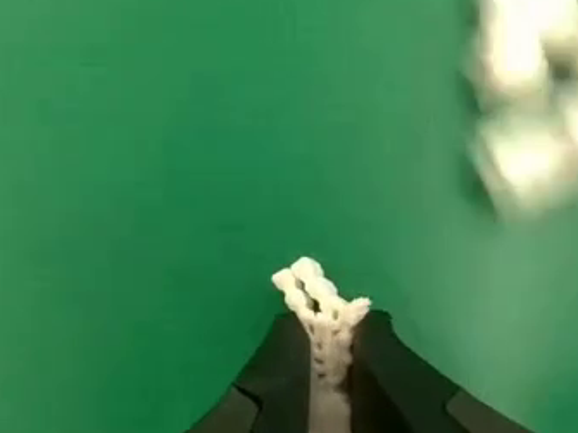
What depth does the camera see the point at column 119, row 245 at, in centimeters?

11.6 cm

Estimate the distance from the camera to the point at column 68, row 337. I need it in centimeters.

11.3 cm

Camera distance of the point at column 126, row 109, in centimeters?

12.1 cm

